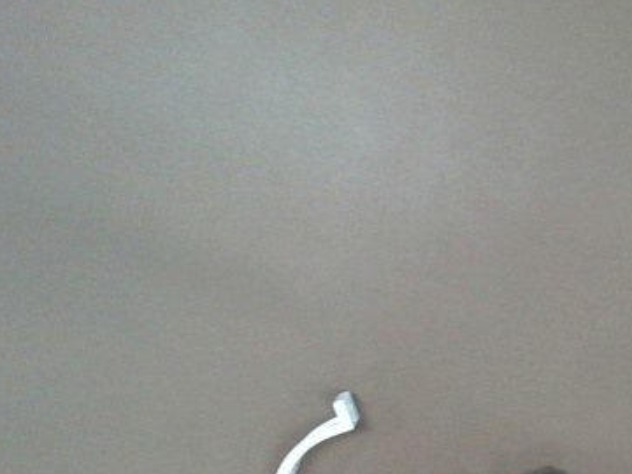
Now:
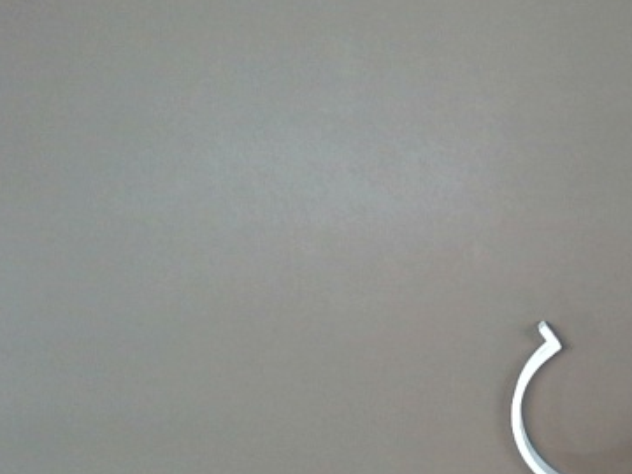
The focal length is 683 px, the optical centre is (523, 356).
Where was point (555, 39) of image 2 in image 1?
[465, 96]
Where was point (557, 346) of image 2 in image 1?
[352, 424]
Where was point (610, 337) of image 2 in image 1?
[413, 435]
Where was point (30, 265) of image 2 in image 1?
out of view
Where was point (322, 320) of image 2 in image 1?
[106, 297]
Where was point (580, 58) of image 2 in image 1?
[484, 127]
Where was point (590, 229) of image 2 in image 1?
[432, 313]
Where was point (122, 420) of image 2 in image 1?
out of view
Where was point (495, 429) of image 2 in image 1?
out of view
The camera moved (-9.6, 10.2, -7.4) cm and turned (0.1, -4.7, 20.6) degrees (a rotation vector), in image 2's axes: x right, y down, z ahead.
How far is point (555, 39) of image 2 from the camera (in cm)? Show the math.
Same point in image 1: (465, 96)
Lens distortion: small
With the camera's turn undone = (465, 96) rotated by (-0.1, 4.7, -20.6) degrees = (433, 126)
Shift in x = 433 − 555 = -122 px
Pixels from centre = 433 − 523 = -90 px
Depth = (focal length × move right − pixels from centre × move ahead) ÷ shift = (683 × (-9.6) − (-90) × (-7.4)) ÷ (-122) = (-6556.8 − 666) ÷ (-122) = -7222.8 ÷ (-122) = 59.2 cm
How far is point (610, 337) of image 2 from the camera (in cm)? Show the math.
Same point in image 1: (413, 435)
Lens distortion: small
With the camera's turn undone = (413, 435) rotated by (-0.1, 4.7, -20.6) degrees = (503, 459)
Shift in y = 459 − 337 = 122 px
Pixels from centre = 459 − 356 = 103 px
Depth = (focal length × move down − pixels from centre × move ahead) ÷ shift = (683 × 10.2 − 103 × (-7.4)) ÷ 122 = (6966.6 − (-762.2)) ÷ 122 = 7728.8 ÷ 122 = 63.4 cm
